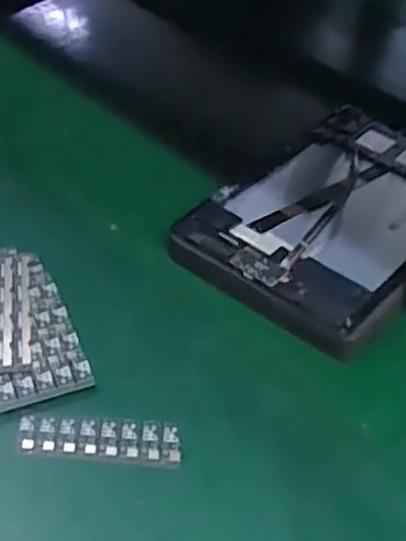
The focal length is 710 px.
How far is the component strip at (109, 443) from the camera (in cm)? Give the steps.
Edges: (18, 431), (181, 445)
Actual span: about 9.6 cm
Span in the image = sqrt((181 - 18)^2 + (445 - 431)^2) = 164 px
Depth = focal length * actual span / span in the image = 710 * 9.6 / 164 = 41.6 cm
